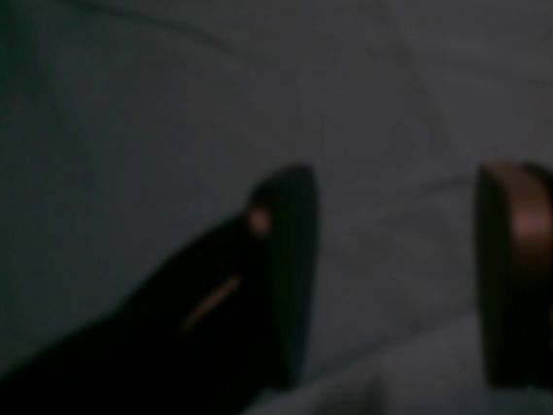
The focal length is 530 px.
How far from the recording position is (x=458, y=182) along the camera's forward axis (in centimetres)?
15.9

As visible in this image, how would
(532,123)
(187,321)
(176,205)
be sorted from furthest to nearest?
(176,205) → (532,123) → (187,321)

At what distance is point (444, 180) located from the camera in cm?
16.1

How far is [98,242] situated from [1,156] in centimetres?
6.4

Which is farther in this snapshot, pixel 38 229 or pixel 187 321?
pixel 38 229

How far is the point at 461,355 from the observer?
6.10 inches

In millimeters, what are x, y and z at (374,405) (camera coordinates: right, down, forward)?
(32, 66, 169)

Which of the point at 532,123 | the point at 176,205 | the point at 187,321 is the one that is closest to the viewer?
the point at 187,321

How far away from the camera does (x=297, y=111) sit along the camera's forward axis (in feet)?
0.623

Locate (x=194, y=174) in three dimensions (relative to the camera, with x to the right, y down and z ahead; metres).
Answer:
(-0.028, -0.012, 0.211)

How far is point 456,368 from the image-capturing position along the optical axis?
0.156 meters

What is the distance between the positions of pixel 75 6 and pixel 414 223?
168 millimetres

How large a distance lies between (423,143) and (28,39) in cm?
17.9

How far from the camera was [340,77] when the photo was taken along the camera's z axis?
182 millimetres

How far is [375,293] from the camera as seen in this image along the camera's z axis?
171 millimetres

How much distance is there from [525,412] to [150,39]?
19.1 centimetres

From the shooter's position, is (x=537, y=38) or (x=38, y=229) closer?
(x=537, y=38)

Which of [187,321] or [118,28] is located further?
[118,28]

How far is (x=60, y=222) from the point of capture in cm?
24.3

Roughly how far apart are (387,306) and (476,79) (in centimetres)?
7.8

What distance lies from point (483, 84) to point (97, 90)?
154 millimetres

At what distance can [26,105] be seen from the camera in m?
0.256

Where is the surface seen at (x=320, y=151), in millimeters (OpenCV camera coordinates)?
(15, -19, 184)
